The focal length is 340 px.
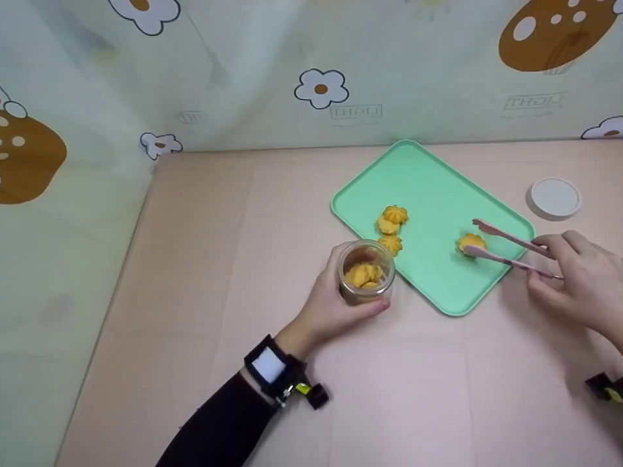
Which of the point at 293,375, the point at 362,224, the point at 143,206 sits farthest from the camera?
the point at 143,206

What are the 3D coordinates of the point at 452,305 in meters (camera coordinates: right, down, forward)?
(0.220, 0.112, 0.516)

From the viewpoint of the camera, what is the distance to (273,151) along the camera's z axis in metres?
0.730

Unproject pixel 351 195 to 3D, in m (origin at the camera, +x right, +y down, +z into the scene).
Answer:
(0.074, -0.071, 0.627)

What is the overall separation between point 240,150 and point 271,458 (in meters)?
0.568

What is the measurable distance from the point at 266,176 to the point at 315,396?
16.47 inches

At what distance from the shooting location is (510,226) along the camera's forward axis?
1.807 feet

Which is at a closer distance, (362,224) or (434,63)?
(434,63)

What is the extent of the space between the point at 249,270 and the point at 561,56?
57.8 cm

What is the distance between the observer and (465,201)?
0.589 meters

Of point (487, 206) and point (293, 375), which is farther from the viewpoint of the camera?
point (487, 206)

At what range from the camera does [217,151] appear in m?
0.739

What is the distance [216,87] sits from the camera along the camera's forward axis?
57.6 cm

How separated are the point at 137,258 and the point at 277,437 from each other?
0.397 meters

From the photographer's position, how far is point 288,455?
47.3 centimetres

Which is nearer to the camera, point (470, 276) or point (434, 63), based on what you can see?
point (434, 63)

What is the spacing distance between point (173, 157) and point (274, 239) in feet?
1.028

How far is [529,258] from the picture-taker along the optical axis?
0.528 meters

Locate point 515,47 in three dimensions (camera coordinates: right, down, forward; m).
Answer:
(0.277, -0.252, 0.440)

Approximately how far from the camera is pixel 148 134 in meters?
0.700

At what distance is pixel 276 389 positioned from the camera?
1.531 ft

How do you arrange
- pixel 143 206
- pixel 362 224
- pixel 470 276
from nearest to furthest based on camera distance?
pixel 470 276 < pixel 362 224 < pixel 143 206

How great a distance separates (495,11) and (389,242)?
1.140ft
